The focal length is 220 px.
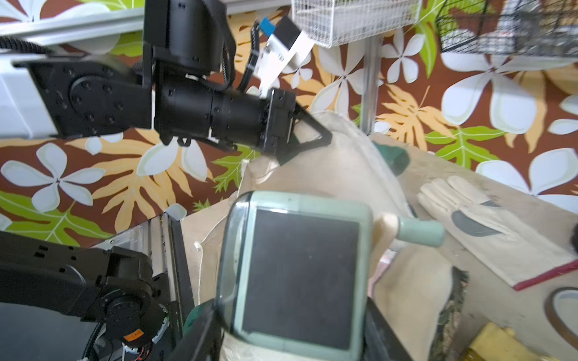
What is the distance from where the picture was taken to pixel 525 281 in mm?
346

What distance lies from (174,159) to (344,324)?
0.59 m

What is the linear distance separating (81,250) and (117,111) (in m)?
0.20

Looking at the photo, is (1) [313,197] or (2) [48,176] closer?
(1) [313,197]

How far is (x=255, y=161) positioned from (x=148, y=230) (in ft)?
1.45

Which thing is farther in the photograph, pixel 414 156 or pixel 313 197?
pixel 414 156

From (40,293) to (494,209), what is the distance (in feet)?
2.33

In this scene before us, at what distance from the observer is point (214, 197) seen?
66.9cm

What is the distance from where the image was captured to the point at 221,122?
0.779 ft

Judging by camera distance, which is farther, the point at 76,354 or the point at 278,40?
the point at 76,354

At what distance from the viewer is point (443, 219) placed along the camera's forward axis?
18.01 inches

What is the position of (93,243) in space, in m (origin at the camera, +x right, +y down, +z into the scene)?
(-0.490, 0.148, 0.540)

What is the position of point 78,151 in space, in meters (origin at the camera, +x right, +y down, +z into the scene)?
(-0.439, -0.056, 0.455)

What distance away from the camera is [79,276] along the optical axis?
0.25 meters

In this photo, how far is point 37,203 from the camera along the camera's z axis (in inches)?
17.86

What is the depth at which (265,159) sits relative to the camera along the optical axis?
293mm

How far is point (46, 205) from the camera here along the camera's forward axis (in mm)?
463

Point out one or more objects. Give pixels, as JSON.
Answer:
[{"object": "mint sharpener", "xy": [301, 273]}]
